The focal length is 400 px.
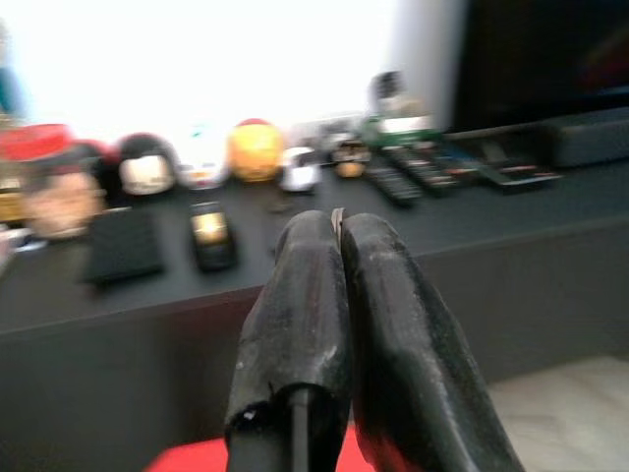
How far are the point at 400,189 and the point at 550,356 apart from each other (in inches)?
17.83

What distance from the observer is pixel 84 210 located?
629mm

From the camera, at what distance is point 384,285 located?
63 mm

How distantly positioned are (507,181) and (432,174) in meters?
0.127

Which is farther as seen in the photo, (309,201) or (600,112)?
(600,112)

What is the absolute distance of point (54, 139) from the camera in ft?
1.888

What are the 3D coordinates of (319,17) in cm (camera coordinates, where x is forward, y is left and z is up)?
(75.9, -1.2, 41.5)

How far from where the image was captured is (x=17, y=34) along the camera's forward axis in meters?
0.658

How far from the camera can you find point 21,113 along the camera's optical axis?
0.711m

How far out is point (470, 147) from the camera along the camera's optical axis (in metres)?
0.815

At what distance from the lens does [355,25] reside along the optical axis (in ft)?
2.556

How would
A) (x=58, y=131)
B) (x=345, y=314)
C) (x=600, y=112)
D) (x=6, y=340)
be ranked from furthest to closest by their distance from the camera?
1. (x=600, y=112)
2. (x=58, y=131)
3. (x=6, y=340)
4. (x=345, y=314)

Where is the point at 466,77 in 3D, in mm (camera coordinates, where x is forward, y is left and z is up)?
(733, -286, 289)

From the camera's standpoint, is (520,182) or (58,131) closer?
(58,131)

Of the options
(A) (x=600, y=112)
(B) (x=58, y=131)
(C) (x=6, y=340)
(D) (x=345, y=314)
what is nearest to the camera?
(D) (x=345, y=314)

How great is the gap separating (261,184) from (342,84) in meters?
0.280

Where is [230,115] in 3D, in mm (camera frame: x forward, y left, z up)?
(804, 170, 237)

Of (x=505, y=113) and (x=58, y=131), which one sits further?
(x=505, y=113)

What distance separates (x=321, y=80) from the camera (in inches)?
32.03

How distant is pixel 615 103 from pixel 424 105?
0.385 meters

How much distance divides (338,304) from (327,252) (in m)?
0.013

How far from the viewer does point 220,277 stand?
519 millimetres
